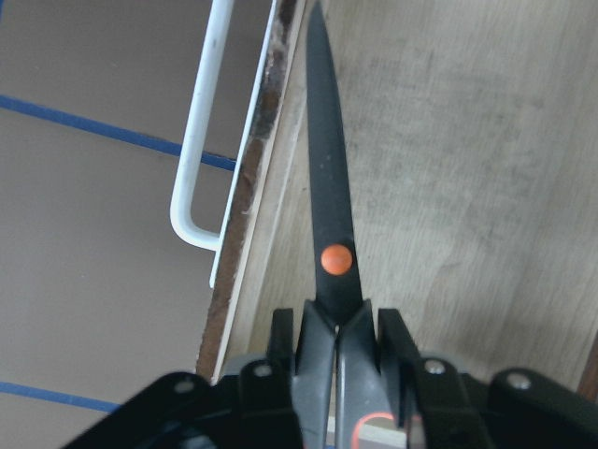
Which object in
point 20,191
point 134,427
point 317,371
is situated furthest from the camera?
point 20,191

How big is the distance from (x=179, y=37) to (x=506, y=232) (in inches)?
11.35

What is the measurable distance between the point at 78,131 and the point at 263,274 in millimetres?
224

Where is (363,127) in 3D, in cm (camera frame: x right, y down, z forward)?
(3.6, -5.7, 25.8)

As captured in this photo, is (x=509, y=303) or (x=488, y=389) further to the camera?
(x=509, y=303)

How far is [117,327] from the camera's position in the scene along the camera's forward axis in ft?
1.194

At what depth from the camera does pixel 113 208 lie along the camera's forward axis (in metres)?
0.356

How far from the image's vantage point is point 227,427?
3.88 inches

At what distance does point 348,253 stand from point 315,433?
57mm

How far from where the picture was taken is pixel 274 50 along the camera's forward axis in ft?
0.643

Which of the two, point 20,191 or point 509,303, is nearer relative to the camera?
point 509,303

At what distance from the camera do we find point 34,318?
35.7 centimetres

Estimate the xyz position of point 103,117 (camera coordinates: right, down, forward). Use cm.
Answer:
(-16.2, -8.6, 35.1)

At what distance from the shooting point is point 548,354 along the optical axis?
275 mm

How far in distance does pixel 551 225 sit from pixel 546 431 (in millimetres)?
208

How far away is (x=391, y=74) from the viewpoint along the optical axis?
255 millimetres

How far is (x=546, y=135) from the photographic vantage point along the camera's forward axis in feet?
0.870

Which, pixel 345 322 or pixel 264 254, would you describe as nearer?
pixel 345 322

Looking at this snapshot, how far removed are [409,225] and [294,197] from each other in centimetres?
7.5

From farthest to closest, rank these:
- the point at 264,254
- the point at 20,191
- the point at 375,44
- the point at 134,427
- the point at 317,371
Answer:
1. the point at 20,191
2. the point at 375,44
3. the point at 264,254
4. the point at 317,371
5. the point at 134,427

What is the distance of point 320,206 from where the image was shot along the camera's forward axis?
14.3 cm

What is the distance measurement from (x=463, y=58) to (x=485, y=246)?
4.51 inches

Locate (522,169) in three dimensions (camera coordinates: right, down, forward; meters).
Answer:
(0.135, -0.033, 0.266)
